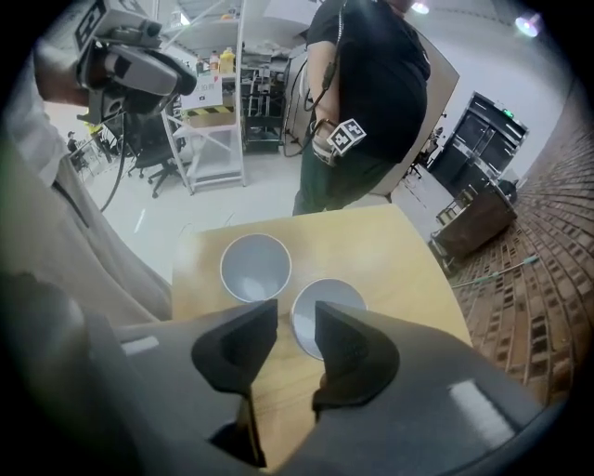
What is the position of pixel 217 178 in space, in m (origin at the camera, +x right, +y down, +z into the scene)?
(-0.830, -0.553, 1.315)

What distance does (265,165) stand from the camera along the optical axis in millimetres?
1732

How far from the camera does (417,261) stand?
0.29 m

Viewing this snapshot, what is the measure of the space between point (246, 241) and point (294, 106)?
10.258ft

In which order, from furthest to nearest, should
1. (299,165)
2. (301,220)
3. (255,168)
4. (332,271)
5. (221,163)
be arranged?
(299,165)
(255,168)
(221,163)
(301,220)
(332,271)

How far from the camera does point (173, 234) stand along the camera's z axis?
99.3 centimetres

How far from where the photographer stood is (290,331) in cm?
17.7

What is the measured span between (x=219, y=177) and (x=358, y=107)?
4.782 ft

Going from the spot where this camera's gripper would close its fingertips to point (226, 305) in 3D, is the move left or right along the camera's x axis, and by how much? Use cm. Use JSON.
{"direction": "left", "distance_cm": 9.6}

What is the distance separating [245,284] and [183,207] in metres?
1.45

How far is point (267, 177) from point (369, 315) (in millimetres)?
1721

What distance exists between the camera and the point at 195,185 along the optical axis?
4.077ft

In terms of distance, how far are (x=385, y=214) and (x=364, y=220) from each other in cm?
9.7

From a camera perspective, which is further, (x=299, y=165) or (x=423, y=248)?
(x=299, y=165)

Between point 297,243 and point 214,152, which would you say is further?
point 214,152

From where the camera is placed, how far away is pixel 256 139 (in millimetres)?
1747

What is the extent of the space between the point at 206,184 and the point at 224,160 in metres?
0.34

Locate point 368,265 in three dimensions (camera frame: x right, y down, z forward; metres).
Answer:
(0.146, 0.068, 0.260)

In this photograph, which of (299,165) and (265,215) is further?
(299,165)

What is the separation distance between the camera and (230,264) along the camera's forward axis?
0.15 metres

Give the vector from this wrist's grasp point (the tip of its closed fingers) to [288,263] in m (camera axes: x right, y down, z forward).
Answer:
(-0.002, -0.017, 0.047)

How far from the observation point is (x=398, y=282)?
24.8cm

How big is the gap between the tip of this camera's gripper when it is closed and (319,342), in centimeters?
4.7

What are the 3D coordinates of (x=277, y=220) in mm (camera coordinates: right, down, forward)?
(-38, -22, 286)

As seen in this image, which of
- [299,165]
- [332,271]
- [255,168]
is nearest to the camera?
[332,271]

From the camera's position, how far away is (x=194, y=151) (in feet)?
5.01

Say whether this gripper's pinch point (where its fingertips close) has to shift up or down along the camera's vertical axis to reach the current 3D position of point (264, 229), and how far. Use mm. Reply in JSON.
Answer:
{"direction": "up", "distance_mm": 58}
